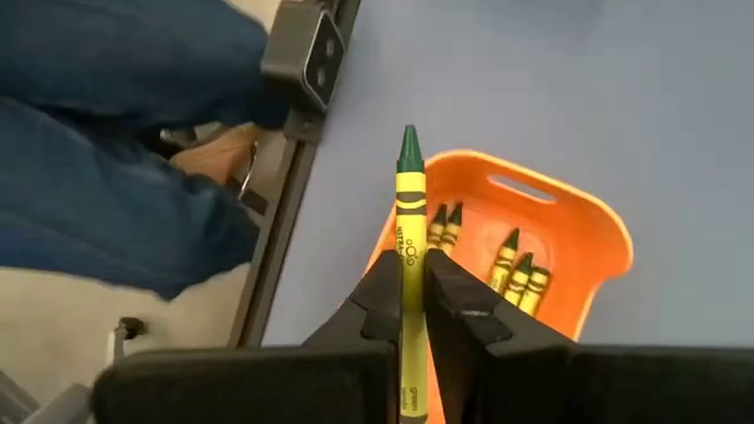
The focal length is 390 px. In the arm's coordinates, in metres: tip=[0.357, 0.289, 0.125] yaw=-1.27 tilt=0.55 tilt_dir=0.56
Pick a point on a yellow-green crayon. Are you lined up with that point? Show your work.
Yellow-green crayon: pixel (409, 176)
Where the gripper would land: (425, 276)
Offset right in the picture ≈ -0.001 m
Offset up in the picture ≈ 0.027 m
Picture right, in the arm's axes = (cos(yaw), sin(yaw)) = (cos(-1.27), sin(-1.27)) = (0.296, -0.955)
Picture up, in the arm's axes = (-sin(yaw), cos(yaw)) = (0.955, 0.296)
Move = offset right × picture right + offset up × picture up = -0.001 × (0.296, -0.955) + 0.027 × (0.955, 0.296) = (0.025, 0.009) m
Goal = tip + move = (0.357, 0.289) + (0.025, 0.009) = (0.382, 0.298) m
Length of the move = √(0.025² + 0.009²) = 0.027 m
Lined up (within 0.02 m)? 0.027 ≥ 0.02, so no
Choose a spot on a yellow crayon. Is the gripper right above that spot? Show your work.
Yellow crayon: pixel (540, 275)
Where the gripper would land: (425, 276)
Offset right in the picture ≈ 0.063 m
Offset up in the picture ≈ 0.000 m
Picture right, in the arm's axes = (cos(yaw), sin(yaw)) = (cos(-1.27), sin(-1.27)) = (0.296, -0.955)
Picture up, in the arm's axes = (-sin(yaw), cos(yaw)) = (0.955, 0.296)
Move = offset right × picture right + offset up × picture up = 0.063 × (0.296, -0.955) + 0.000 × (0.955, 0.296) = (0.019, -0.060) m
Goal = tip + move = (0.357, 0.289) + (0.019, -0.060) = (0.376, 0.229) m
Length of the move = √(0.019² + (-0.060)²) = 0.063 m
Lined up (within 0.02 m)? 0.063 ≥ 0.02, so no
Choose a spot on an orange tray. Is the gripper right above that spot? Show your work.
Orange tray: pixel (574, 233)
Where the gripper would land: (425, 276)
Offset right in the picture ≈ 0.077 m
Offset up in the picture ≈ 0.021 m
Picture right, in the arm's axes = (cos(yaw), sin(yaw)) = (cos(-1.27), sin(-1.27)) = (0.296, -0.955)
Picture up, in the arm's axes = (-sin(yaw), cos(yaw)) = (0.955, 0.296)
Move = offset right × picture right + offset up × picture up = 0.077 × (0.296, -0.955) + 0.021 × (0.955, 0.296) = (0.043, -0.067) m
Goal = tip + move = (0.357, 0.289) + (0.043, -0.067) = (0.400, 0.222) m
Length of the move = √(0.043² + (-0.067)²) = 0.080 m
Lined up (within 0.02 m)? 0.080 ≥ 0.02, so no
